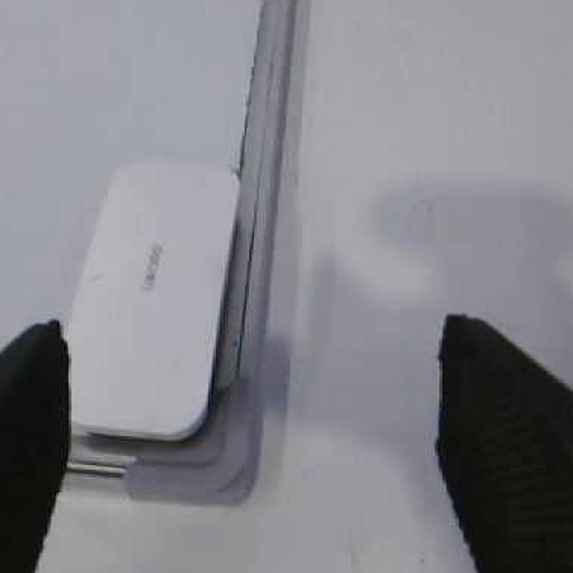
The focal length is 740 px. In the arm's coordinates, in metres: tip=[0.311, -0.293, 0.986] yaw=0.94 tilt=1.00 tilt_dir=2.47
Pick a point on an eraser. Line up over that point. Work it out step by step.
Eraser: at (158, 303)
Where the gripper would land: (214, 555)
Error right in the image: about -0.024 m
Error up in the image: about 0.089 m
Image right, in the arm's axes = (cos(yaw), sin(yaw)) = (cos(0.94), sin(0.94)) = (0.590, 0.808)
Image up, in the arm's axes = (-sin(yaw), cos(yaw)) = (-0.808, 0.590)
Move = error right * image right + error up * image up = -0.024 * (0.590, 0.808) + 0.089 * (-0.808, 0.590) = (-0.086, 0.033) m
New position = tip + move = (0.311, -0.293) + (-0.086, 0.033) = (0.225, -0.260) m
Length of the move = sqrt((-0.086)^2 + 0.033^2) = 0.092 m
Already lined up (within 0.02 m)? 0.092 >= 0.02, so no
